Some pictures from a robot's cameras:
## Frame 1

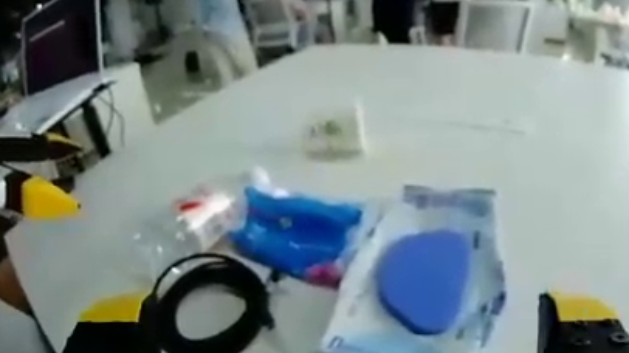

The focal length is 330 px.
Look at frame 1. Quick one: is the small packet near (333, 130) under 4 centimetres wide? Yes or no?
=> No.
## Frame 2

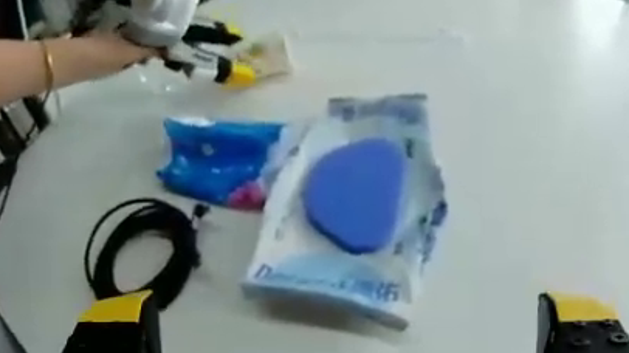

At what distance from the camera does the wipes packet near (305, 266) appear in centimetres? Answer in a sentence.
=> The wipes packet near (305, 266) sits about 19.9 centimetres away.
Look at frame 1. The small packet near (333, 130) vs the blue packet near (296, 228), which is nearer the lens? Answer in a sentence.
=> The closer one is the blue packet.
